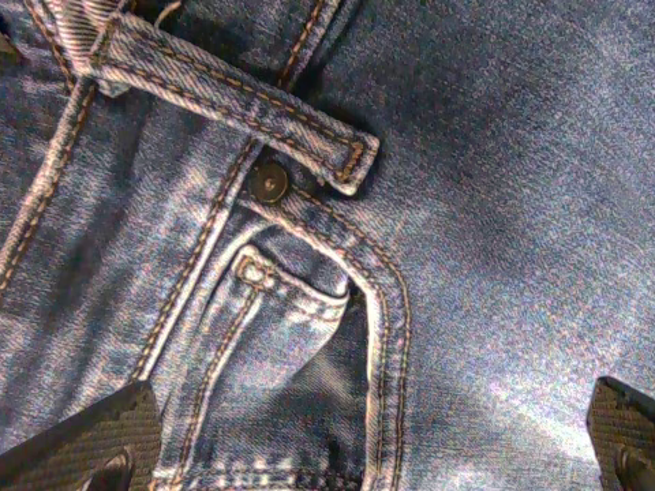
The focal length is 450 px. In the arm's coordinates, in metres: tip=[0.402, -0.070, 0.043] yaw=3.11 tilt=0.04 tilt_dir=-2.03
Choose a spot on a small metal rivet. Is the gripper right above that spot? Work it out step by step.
Small metal rivet: at (269, 183)
Where the gripper would land: (373, 311)
Offset right in the image ≈ -0.028 m
Offset up in the image ≈ 0.036 m
Image right, in the arm's axes = (cos(yaw), sin(yaw)) = (cos(3.11), sin(3.11)) = (-1.000, 0.032)
Image up, in the arm's axes = (-sin(yaw), cos(yaw)) = (-0.032, -1.000)
Move = offset right * image right + offset up * image up = -0.028 * (-1.000, 0.032) + 0.036 * (-0.032, -1.000) = (0.027, -0.037) m
New position = tip + move = (0.402, -0.070) + (0.027, -0.037) = (0.429, -0.107) m
Distance to move = sqrt(0.027^2 + (-0.037)^2) = 0.046 m
Lined up (within 0.02 m)? 0.046 >= 0.02, so no
